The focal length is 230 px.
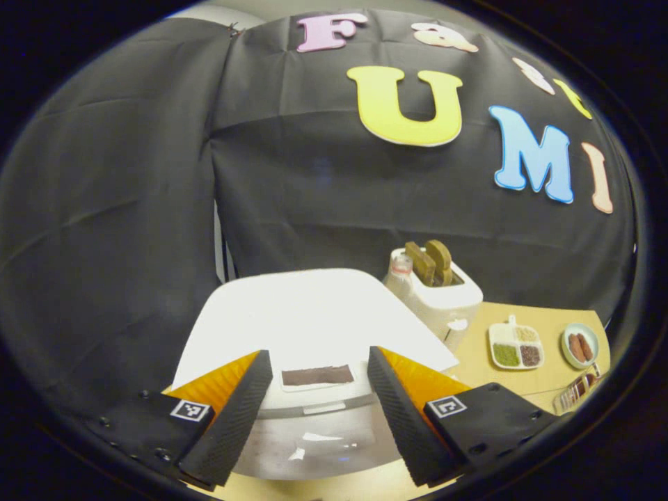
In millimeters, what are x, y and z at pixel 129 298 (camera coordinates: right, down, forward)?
(-558, 148, 404)

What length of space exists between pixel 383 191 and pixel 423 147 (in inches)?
6.37

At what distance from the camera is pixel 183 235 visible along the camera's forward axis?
22.37 inches

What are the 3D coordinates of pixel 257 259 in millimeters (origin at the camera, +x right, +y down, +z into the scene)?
(-238, 30, 659)

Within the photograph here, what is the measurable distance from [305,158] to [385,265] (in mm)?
378

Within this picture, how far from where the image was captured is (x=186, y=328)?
0.594 metres

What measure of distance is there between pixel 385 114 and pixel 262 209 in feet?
1.459

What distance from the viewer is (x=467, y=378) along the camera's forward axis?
0.865 ft

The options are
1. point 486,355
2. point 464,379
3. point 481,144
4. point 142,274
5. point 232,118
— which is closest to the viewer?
point 464,379

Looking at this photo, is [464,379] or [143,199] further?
[143,199]

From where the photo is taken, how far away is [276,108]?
1.595ft

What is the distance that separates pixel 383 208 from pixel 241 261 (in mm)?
476

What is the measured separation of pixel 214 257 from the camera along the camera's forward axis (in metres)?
0.696

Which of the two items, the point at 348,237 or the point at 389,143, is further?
the point at 348,237

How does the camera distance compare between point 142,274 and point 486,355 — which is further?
point 142,274

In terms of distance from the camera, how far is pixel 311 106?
47.2cm

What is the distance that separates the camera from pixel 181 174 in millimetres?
522

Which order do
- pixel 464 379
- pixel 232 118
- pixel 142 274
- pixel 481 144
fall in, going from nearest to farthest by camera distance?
pixel 464 379
pixel 481 144
pixel 142 274
pixel 232 118

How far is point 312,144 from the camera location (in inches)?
20.04

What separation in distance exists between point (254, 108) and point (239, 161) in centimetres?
19.4

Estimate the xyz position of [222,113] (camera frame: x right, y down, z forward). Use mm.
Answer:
(-351, -516, 525)

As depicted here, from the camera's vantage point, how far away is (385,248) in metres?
0.549

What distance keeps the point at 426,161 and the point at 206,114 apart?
27.93 inches
